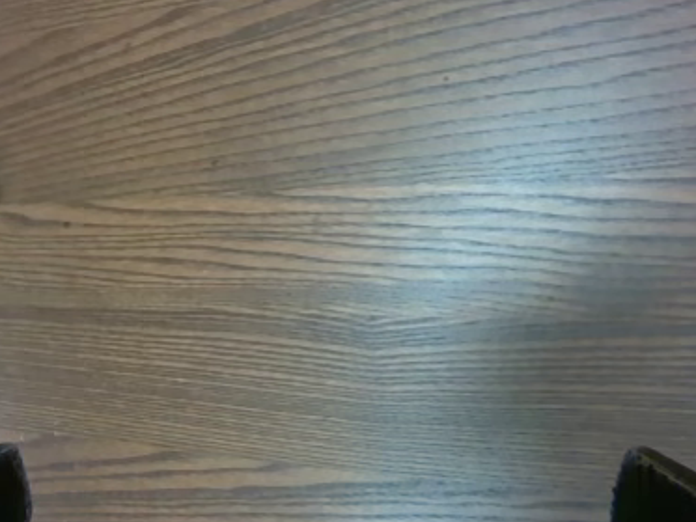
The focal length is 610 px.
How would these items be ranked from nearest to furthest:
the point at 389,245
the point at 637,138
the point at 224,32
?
the point at 637,138, the point at 389,245, the point at 224,32

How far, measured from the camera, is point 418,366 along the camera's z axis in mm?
337

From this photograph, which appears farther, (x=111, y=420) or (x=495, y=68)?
(x=111, y=420)

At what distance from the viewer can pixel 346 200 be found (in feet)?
1.139

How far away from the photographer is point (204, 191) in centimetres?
37.5

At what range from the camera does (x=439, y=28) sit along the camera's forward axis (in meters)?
0.330

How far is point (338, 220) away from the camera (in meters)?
0.349

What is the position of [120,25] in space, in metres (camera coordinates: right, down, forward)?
(-0.151, -0.156, 0.390)

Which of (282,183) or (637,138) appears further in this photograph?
(282,183)

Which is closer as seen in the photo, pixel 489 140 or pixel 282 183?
pixel 489 140

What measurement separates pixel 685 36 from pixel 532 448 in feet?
0.713

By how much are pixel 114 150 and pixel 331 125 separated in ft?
0.498

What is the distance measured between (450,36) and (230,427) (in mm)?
263

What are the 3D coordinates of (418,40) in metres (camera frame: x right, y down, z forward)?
(0.038, -0.121, 0.333)

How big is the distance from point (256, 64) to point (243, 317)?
154 mm

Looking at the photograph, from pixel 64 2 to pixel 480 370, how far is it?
0.363m

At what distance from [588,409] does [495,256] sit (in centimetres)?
9.0

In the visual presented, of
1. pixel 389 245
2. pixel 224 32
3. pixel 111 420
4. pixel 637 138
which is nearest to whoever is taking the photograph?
pixel 637 138

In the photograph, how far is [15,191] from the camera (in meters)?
0.419

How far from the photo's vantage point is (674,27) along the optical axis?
0.297 metres

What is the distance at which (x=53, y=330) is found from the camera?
413mm

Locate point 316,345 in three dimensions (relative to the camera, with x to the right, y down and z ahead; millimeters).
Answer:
(-19, 50, 355)

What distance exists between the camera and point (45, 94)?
409 millimetres
